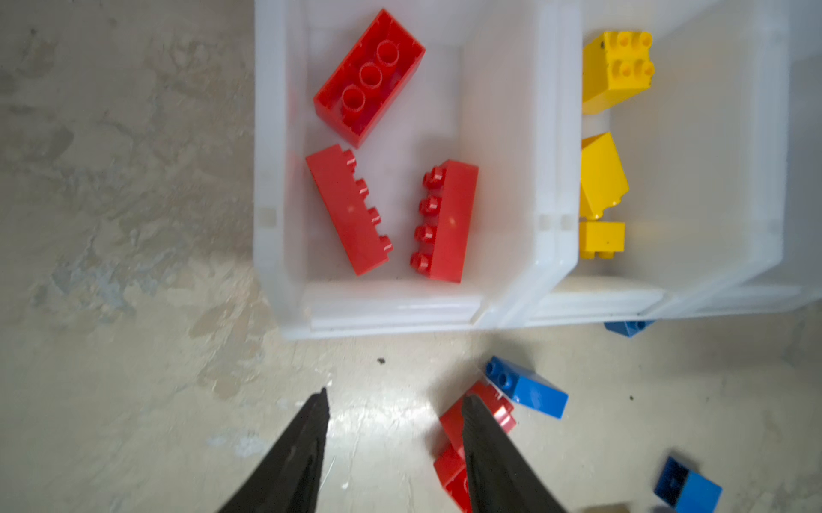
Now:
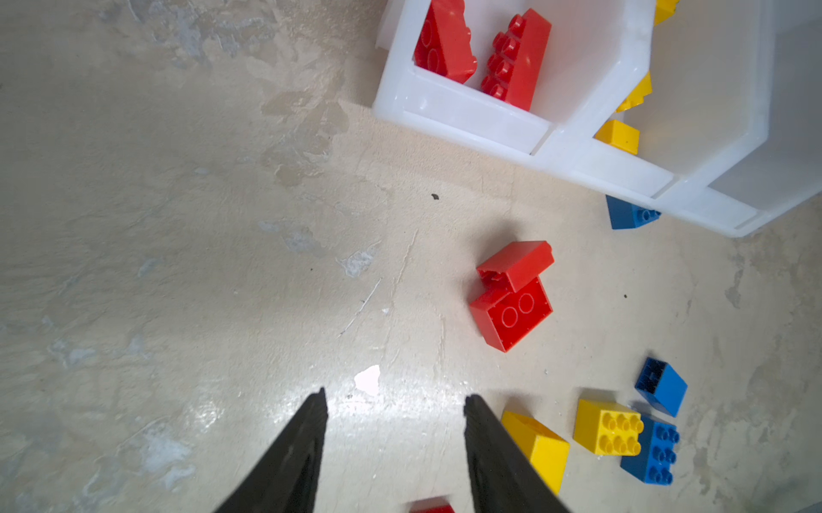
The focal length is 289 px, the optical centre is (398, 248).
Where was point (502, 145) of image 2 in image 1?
[433, 326]
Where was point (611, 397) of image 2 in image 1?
[623, 509]
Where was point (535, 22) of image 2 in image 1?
[457, 172]
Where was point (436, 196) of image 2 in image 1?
[382, 360]
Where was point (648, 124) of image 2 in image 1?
[634, 217]
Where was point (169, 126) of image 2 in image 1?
[109, 378]
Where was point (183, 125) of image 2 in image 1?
[121, 374]
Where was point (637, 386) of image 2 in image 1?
[657, 492]
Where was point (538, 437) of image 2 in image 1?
out of view
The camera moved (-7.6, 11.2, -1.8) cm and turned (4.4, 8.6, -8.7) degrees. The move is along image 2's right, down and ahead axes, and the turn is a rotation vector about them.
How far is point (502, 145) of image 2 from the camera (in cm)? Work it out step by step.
In image 1: (433, 326)
Lens distortion: small
With the camera's turn undone = (433, 326) rotated by (-4.4, -8.6, 8.7) degrees = (376, 351)
Parallax in y = 351 - 145 = 206 px
Pixels from centre = 351 - 248 = 103 px
Depth = (focal length * move down - pixels from centre * move ahead) / parallax = (289 * 11.2 - 103 * (-1.8)) / 206 = (3236.8 - (-185.4)) / 206 = 3422.2 / 206 = 16.6 cm
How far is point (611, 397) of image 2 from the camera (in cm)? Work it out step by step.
In image 1: (623, 509)
Lens distortion: small, but non-square pixels can throw off triangulation
Estimated depth ≈ 25.1 cm
